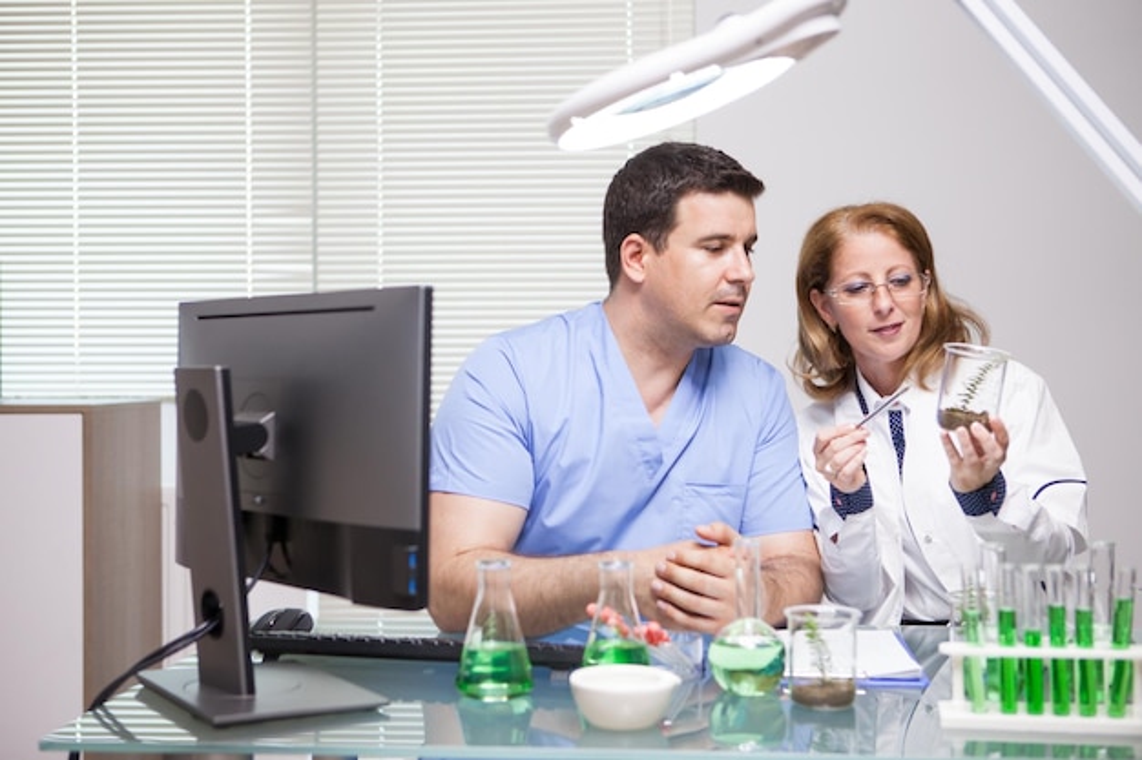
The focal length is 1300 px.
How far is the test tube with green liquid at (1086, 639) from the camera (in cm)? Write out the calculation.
Edges: (1085, 566), (1090, 716)
True size: about 14.8 cm
Size in the image = sqrt((1090 - 1085)^2 + (716 - 566)^2) = 150 px
Distance from the camera = focal length * true size / size in the image = 1300 * 14.8 / 150 = 128.3 cm
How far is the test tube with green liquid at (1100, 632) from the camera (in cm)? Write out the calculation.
Edges: (1109, 541), (1098, 702)
True size: about 15.9 cm
Size in the image = sqrt((1109 - 1098)^2 + (702 - 541)^2) = 161 px
Distance from the camera = focal length * true size / size in the image = 1300 * 15.9 / 161 = 128.4 cm
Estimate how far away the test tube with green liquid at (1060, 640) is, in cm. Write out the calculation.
Edges: (1055, 565), (1063, 716)
True size: about 14.8 cm
Size in the image = sqrt((1063 - 1055)^2 + (716 - 565)^2) = 151 px
Distance from the camera = focal length * true size / size in the image = 1300 * 14.8 / 151 = 127.4 cm
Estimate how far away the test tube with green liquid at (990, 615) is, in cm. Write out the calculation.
Edges: (993, 544), (987, 707)
True size: about 16.6 cm
Size in the image = sqrt((993 - 987)^2 + (707 - 544)^2) = 163 px
Distance from the camera = focal length * true size / size in the image = 1300 * 16.6 / 163 = 132.4 cm
